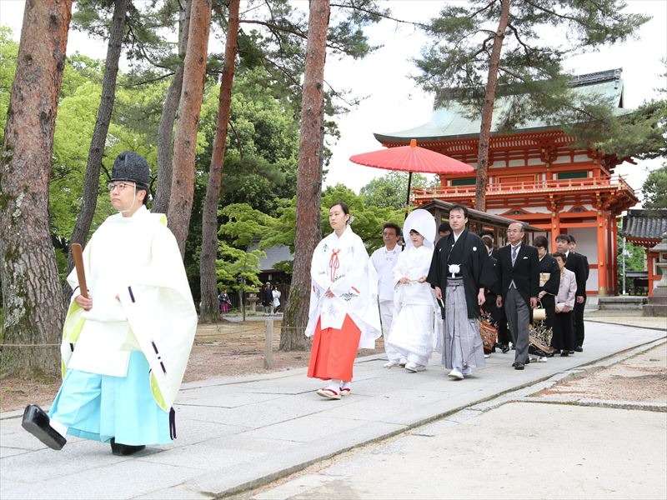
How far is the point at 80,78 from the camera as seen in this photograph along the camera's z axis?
89.9 feet

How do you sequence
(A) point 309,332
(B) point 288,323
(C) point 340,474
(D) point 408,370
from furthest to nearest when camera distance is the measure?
(B) point 288,323 > (D) point 408,370 > (A) point 309,332 > (C) point 340,474

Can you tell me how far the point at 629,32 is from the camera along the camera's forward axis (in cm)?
1612

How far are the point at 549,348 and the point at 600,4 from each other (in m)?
9.62

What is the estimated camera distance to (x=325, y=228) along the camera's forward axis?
18281 mm

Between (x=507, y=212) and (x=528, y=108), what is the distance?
44.0 ft

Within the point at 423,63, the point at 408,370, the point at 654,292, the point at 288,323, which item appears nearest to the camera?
the point at 408,370

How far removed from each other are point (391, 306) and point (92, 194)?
24.3 feet

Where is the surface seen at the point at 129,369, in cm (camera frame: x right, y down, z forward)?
(-114, 67, 396)

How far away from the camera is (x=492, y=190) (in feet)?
102

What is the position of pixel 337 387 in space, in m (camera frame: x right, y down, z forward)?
(0.03, 1.19, 6.12)

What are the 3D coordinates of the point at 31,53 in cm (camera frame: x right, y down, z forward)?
(-282, -183, 658)

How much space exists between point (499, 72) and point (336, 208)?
12.6 m

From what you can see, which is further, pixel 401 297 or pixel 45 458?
pixel 401 297

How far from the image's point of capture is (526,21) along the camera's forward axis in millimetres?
16625

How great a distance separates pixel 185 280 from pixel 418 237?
4467 millimetres

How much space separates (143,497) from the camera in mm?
3170

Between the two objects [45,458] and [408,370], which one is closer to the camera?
[45,458]

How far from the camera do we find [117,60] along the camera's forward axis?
44.5 ft

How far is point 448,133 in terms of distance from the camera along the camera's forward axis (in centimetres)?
3206

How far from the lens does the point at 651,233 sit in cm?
2983

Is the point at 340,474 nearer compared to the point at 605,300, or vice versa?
the point at 340,474

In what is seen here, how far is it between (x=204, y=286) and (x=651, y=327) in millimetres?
11229
